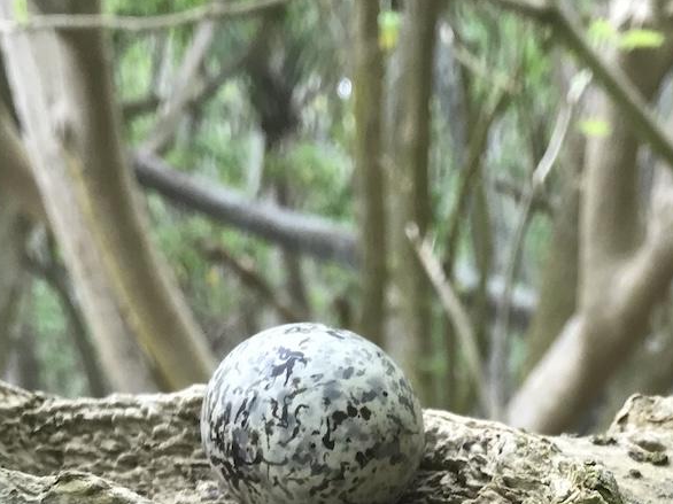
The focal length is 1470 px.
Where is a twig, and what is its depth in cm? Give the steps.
Pixel: (521, 235)
Edge pixels: (486, 398), (577, 76)
Size in pixels = sqrt((577 - 486)**2 + (398 - 76)**2) = 335 px
True size ~ 43.8 cm
Distance = focal length * true size / size in pixels = 1470 * 43.8 / 335 = 192.2 cm
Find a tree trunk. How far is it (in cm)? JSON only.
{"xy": [414, 186], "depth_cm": 189.7}
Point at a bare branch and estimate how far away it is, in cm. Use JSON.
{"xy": [264, 0], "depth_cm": 144.8}
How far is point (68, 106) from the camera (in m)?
1.524
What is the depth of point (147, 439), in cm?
101.7
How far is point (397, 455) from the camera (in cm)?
92.6
